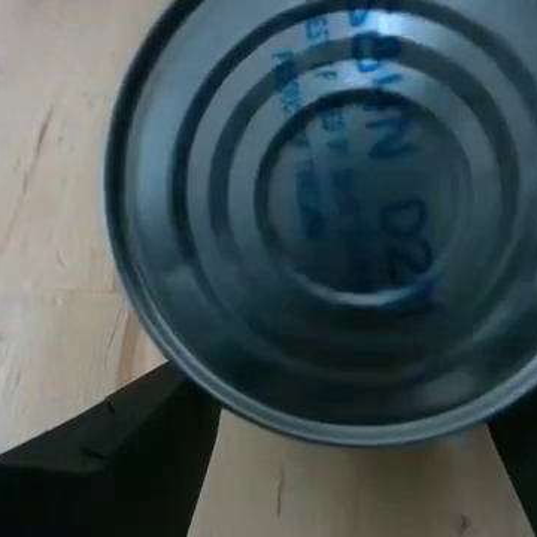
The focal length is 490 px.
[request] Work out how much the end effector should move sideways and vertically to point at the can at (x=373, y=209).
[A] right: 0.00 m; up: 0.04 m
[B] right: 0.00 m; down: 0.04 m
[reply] [A] right: 0.00 m; up: 0.04 m
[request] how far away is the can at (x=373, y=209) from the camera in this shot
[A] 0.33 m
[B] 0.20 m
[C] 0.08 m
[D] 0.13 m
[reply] [C] 0.08 m
